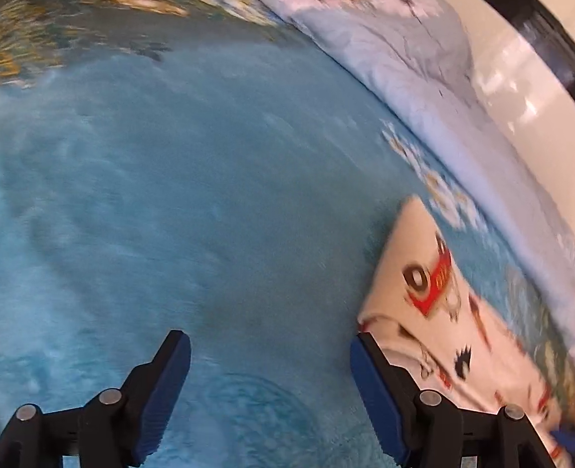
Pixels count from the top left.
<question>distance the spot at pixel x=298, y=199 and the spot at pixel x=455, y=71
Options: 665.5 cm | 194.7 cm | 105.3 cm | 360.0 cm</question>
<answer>105.3 cm</answer>
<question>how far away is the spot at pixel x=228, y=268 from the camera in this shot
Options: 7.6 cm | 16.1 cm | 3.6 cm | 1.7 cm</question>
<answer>16.1 cm</answer>
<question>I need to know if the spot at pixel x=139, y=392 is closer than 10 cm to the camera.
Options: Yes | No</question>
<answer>Yes</answer>
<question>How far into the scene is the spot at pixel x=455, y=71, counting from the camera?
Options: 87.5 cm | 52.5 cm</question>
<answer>87.5 cm</answer>
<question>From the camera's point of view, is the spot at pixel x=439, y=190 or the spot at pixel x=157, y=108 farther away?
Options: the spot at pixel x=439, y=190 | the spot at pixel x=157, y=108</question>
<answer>the spot at pixel x=439, y=190</answer>
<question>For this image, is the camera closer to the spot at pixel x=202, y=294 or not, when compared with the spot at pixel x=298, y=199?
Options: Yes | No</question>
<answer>Yes</answer>
